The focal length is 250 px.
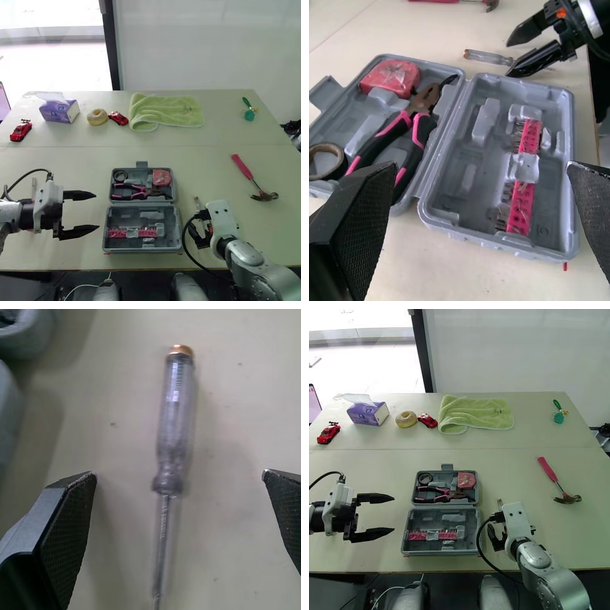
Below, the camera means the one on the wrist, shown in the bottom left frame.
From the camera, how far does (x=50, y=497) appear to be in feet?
0.238

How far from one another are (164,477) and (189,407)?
0.114 feet

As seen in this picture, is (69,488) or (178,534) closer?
(69,488)

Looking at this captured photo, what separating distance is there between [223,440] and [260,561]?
5.3 centimetres

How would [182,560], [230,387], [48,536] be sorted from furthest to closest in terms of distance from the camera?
[230,387], [182,560], [48,536]

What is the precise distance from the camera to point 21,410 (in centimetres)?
11.1

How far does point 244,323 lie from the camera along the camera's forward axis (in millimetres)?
133

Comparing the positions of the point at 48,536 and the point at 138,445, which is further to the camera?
the point at 138,445

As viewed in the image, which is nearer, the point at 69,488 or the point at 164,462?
the point at 69,488

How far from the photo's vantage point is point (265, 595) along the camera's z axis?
9.3 centimetres

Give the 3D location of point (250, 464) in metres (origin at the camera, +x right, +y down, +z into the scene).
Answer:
(0.045, 0.002, 0.109)

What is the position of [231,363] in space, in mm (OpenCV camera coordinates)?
(42, -49, 125)

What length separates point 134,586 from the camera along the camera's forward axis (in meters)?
0.094

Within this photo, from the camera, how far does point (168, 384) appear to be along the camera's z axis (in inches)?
4.39

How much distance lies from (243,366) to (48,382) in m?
0.097

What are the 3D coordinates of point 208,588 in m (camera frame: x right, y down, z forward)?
(0.023, 0.051, 0.095)

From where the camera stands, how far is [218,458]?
4.33 inches

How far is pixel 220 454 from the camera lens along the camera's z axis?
11.1 cm

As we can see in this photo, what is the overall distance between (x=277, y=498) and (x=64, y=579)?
76 mm

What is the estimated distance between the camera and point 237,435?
4.47 inches

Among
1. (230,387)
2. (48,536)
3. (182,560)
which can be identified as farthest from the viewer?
(230,387)

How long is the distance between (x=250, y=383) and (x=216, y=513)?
6.8 centimetres

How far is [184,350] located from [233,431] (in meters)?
0.044
